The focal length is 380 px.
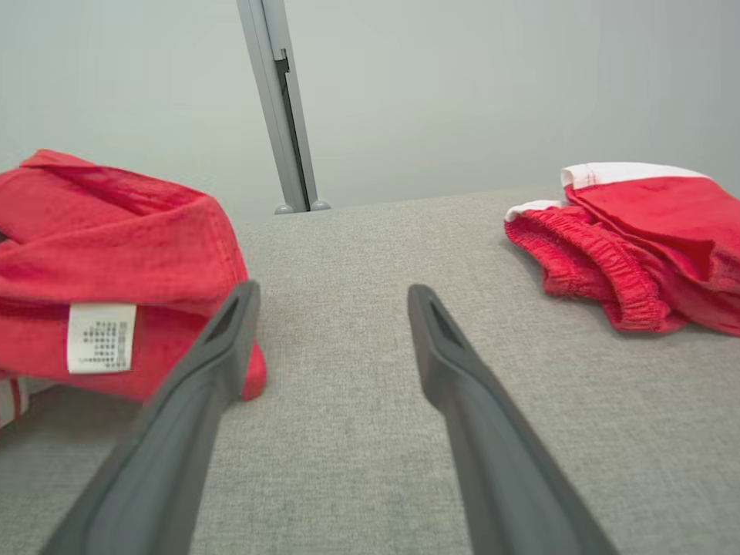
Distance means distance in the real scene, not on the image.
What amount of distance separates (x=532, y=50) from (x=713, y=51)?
0.270 meters

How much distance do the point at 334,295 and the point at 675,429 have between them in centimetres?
20.2

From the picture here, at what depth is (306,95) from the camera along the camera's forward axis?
59.6 cm

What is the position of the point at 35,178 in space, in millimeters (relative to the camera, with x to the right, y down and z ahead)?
(-165, -49, 167)

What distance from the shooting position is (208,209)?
0.194 meters

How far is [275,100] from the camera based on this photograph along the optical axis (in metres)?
0.604

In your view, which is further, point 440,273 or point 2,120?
point 2,120

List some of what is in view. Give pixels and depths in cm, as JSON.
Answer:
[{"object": "garment", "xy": [78, 253], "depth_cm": 15.5}]

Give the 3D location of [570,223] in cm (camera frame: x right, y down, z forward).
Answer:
(13.6, -3.6, 26.5)

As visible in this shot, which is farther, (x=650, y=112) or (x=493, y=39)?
(x=650, y=112)

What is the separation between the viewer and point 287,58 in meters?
0.568

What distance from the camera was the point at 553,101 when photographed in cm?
60.7

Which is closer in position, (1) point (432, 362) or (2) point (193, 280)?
(1) point (432, 362)

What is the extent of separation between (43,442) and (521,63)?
698 millimetres

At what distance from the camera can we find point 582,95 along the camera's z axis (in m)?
0.602

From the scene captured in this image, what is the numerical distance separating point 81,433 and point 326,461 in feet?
0.459

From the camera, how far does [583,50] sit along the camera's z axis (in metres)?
0.566

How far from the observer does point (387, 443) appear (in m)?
0.184
